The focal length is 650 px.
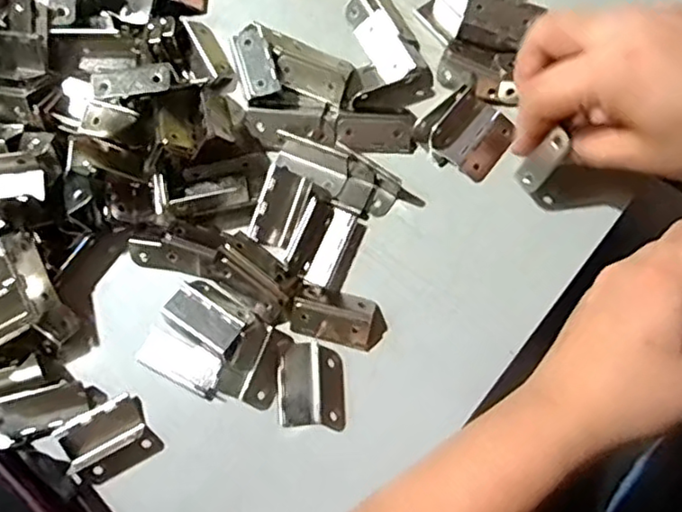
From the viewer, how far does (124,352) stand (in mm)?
337

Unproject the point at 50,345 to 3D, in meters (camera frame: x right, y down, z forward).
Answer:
(-0.152, 0.047, 0.339)

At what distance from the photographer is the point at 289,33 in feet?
1.250

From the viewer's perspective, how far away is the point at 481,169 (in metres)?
0.356

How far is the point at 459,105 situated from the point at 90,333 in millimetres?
235

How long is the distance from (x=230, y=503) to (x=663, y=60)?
28.0 cm

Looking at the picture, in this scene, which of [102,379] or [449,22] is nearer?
[102,379]

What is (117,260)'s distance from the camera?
1.154 feet

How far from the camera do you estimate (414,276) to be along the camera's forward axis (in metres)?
0.346

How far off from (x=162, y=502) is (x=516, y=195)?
0.242 m

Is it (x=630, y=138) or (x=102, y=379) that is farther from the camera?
(x=102, y=379)

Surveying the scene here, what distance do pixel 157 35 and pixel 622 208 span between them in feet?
0.888

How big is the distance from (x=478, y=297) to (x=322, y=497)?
0.129 meters

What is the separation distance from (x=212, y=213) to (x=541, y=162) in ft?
0.575

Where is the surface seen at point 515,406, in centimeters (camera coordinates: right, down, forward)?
(7.9, 6.8, 29.2)

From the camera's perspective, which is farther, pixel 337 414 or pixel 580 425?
pixel 337 414

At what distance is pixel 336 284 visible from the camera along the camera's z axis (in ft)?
1.129

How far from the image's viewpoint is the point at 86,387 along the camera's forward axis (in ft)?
1.094

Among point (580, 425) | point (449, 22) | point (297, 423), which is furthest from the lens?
point (449, 22)

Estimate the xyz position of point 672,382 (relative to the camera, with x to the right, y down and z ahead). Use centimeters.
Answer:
(14.1, 5.4, 27.5)

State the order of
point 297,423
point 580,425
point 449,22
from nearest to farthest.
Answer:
point 580,425
point 297,423
point 449,22

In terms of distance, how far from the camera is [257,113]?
14.03 inches

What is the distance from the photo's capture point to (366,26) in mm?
368
